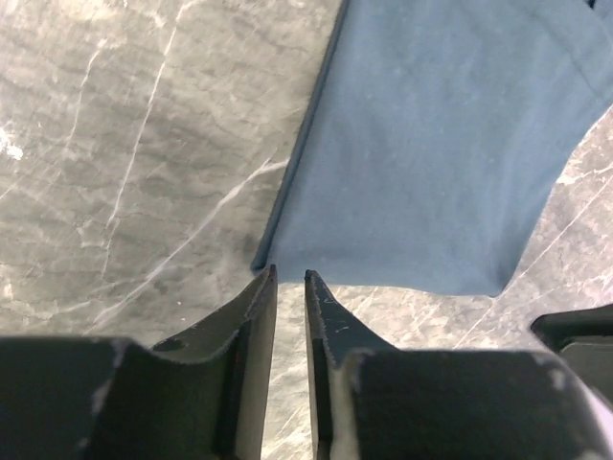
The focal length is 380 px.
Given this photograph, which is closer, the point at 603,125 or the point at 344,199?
the point at 344,199

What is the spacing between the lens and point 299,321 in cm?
24.1

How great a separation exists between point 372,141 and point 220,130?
0.088 m

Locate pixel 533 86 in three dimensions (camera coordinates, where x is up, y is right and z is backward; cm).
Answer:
(10.1, 15.8, -25.6)

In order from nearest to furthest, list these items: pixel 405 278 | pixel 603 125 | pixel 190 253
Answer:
pixel 190 253 → pixel 405 278 → pixel 603 125

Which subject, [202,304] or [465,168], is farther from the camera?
[465,168]

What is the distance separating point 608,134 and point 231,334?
43.0 centimetres

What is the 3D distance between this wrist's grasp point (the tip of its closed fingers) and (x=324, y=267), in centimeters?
8.0

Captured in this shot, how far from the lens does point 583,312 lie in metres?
0.231

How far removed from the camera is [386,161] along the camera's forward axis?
0.728ft

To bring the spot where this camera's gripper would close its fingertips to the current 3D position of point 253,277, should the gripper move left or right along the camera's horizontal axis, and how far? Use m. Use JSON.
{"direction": "left", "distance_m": 0.023}

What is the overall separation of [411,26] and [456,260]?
0.178 metres

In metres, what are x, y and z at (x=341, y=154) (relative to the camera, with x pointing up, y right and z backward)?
(0.042, 0.020, -0.205)

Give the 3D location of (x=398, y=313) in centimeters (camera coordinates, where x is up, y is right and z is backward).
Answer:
(-6.4, 7.4, -29.5)

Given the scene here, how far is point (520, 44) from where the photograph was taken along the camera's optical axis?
23.1 cm

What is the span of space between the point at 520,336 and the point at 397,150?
0.350 meters

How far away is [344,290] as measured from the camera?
0.252 m

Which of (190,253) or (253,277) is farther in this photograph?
(253,277)

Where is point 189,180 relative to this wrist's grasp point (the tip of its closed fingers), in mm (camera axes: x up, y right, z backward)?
(41, -46, -19)

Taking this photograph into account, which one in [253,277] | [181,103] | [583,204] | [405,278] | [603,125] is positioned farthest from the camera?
[583,204]

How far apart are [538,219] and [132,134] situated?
0.356m

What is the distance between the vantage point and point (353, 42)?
0.183 metres

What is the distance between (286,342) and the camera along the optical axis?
0.244 meters

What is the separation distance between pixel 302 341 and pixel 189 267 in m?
0.102

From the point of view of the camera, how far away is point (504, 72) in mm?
235

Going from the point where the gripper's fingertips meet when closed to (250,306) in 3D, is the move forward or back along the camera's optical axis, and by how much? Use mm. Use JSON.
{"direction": "back", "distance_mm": 47}

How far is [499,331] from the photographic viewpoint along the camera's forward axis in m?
0.410
